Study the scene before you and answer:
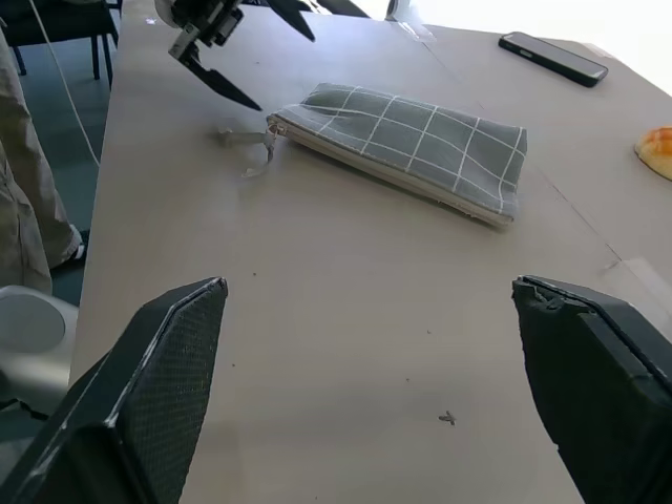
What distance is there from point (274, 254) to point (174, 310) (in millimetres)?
209

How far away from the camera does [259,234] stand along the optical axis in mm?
294

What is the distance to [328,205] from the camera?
0.328m

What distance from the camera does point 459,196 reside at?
13.22 inches

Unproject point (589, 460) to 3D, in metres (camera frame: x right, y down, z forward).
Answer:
(0.045, 0.036, 0.071)

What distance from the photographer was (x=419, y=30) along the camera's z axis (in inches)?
26.22

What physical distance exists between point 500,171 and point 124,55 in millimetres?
392

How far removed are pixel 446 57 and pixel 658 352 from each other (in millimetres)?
636

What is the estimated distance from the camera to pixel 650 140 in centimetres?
47.9

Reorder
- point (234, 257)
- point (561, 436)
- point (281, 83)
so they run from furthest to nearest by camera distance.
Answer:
point (281, 83)
point (234, 257)
point (561, 436)

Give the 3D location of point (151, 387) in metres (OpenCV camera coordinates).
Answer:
(-0.027, 0.021, 0.063)

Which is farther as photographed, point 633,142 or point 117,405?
point 633,142

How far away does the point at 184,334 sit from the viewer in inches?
2.94

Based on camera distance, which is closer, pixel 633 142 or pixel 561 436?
pixel 561 436

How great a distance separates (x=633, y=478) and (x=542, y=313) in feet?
0.105

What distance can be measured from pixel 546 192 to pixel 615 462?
387 millimetres

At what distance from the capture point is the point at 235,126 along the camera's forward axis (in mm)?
374

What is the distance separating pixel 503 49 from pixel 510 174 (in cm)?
42.7

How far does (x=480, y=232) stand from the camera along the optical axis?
339 mm

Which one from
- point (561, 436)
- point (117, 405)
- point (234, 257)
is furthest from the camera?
point (234, 257)

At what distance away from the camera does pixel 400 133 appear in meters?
0.362

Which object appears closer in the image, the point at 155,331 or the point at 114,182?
the point at 155,331

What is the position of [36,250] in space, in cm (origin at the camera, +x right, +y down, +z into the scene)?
(-61.0, -0.4, 85.1)
